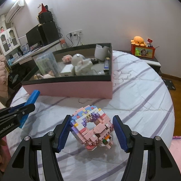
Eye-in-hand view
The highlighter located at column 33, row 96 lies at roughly 0.174 m from the camera.
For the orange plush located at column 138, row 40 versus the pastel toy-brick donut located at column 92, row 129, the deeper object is the orange plush.
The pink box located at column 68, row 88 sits 0.184 m from the camera.
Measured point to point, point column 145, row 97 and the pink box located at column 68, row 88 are 0.169 m apart.
